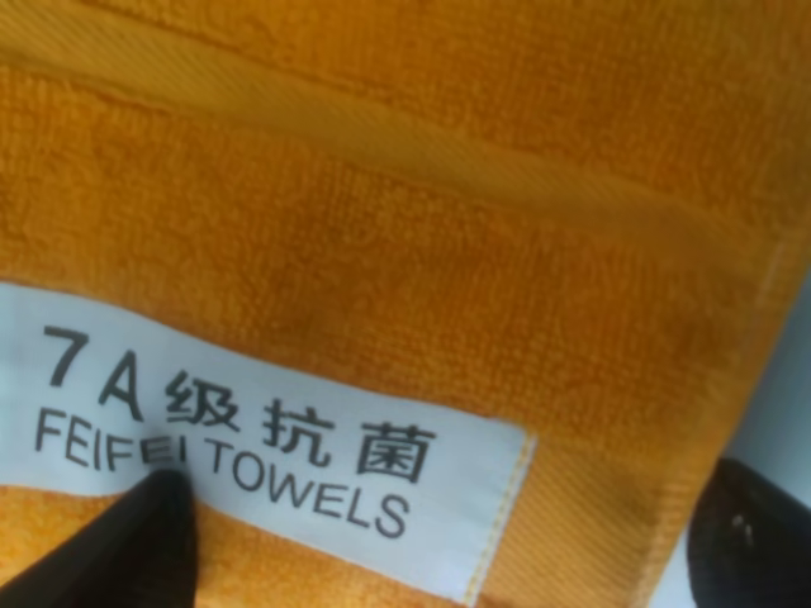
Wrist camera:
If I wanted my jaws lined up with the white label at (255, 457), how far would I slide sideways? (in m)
left 0.024
